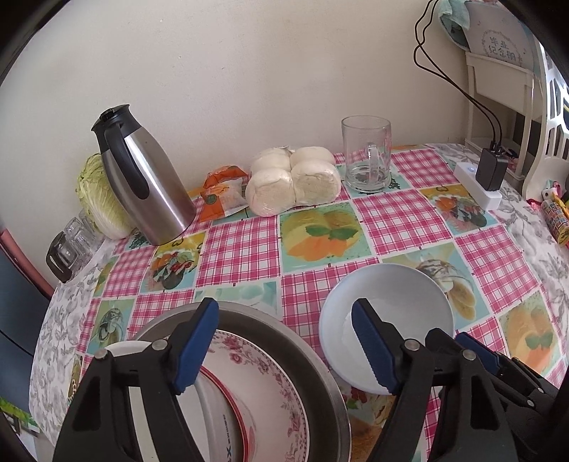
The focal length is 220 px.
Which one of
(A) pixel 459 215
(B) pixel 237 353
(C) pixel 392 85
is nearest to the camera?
(B) pixel 237 353

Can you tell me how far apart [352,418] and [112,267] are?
1.620 feet

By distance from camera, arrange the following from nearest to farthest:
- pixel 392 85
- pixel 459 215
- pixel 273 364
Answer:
pixel 273 364
pixel 459 215
pixel 392 85

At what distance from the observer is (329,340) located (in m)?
0.154

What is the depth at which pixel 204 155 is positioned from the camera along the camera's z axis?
47.0cm

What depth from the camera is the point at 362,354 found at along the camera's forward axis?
0.526ft

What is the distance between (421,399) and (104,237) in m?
0.675

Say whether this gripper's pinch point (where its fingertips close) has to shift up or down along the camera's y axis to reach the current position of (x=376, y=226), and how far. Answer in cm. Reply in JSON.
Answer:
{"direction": "up", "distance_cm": 5.9}

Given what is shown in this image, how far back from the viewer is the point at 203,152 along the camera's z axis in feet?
1.519

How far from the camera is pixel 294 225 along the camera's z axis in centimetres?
31.6

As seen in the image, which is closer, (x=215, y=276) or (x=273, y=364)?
(x=273, y=364)

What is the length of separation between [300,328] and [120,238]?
0.469m

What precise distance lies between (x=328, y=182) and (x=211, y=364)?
0.897ft

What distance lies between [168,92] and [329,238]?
1.499 feet

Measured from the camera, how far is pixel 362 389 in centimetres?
11.7

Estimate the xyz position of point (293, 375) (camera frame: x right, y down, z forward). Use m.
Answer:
(0.007, 0.093, 0.133)

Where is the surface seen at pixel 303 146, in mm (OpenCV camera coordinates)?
(46, -229, 474)

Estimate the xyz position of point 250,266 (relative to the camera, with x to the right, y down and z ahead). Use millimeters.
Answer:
(-44, 30, 287)

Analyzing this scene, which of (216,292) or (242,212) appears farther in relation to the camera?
(242,212)

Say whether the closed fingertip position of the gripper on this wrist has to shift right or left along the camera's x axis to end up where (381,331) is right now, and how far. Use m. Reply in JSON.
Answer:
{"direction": "right", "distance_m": 0.040}

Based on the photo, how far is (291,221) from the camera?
32.5cm

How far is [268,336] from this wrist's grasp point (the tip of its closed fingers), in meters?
0.047

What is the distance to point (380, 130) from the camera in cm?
25.6

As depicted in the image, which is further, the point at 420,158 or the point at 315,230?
the point at 420,158

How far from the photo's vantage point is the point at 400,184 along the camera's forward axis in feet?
1.106

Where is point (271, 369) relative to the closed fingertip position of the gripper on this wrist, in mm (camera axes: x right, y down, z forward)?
(-8, 59, 13)

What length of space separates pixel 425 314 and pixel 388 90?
486 millimetres
